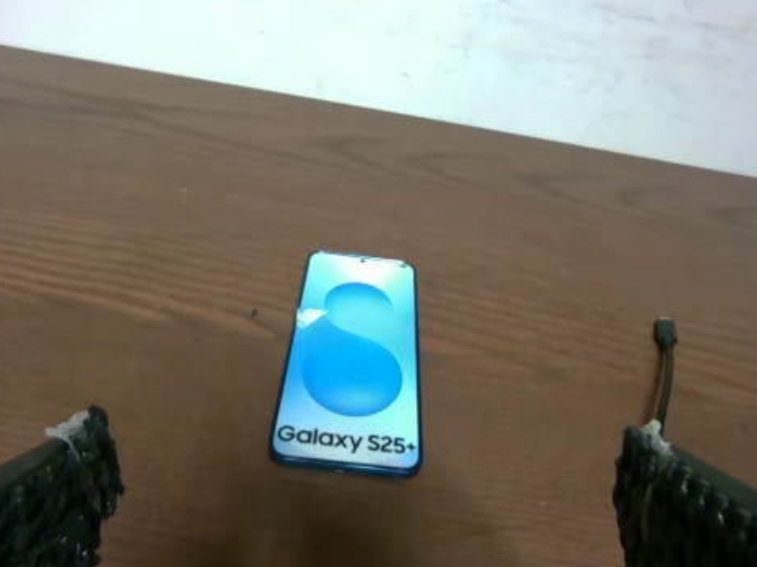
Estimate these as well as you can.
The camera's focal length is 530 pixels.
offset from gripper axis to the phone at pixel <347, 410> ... left by 0.012 m; down by 0.109 m
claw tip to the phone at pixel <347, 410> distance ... 0.180 m
